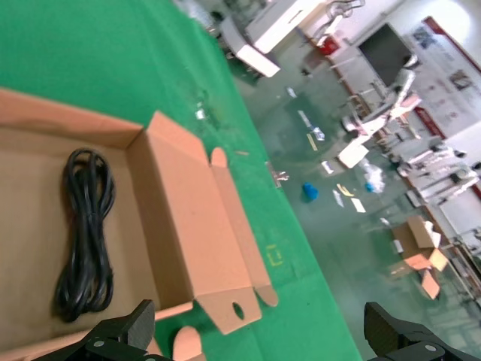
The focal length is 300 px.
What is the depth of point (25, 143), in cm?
32.4
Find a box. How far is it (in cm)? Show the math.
Location: (419, 256)
Endpoints: (403, 223), (429, 266)
Span in pixels = √((429 - 403)² + (266 - 223)²) = 50 px
Actual span ≈ 60.6 cm
Distance = focal length · actual span / span in pixels = 300 · 60.6 / 50 = 363.6 cm
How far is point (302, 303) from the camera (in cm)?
54.9
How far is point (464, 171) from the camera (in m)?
5.628
